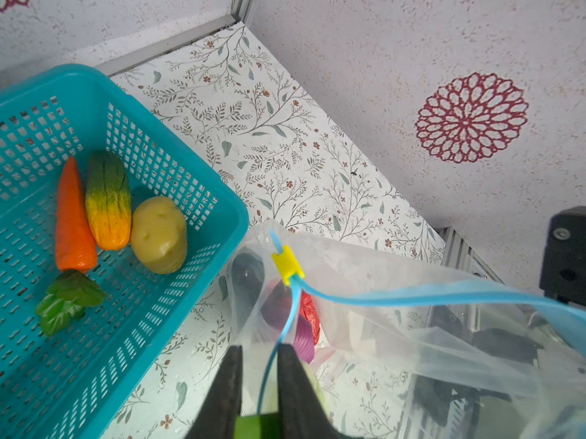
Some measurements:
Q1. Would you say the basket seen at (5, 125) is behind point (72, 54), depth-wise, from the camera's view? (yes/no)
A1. No.

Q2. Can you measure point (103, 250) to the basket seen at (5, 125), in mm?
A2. Around 155 mm.

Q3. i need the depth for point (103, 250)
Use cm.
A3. Around 28.6 cm.

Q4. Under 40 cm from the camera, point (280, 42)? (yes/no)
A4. No.

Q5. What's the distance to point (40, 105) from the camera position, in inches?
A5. Around 8.8 in.

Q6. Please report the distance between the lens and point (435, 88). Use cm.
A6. Around 53.3 cm.

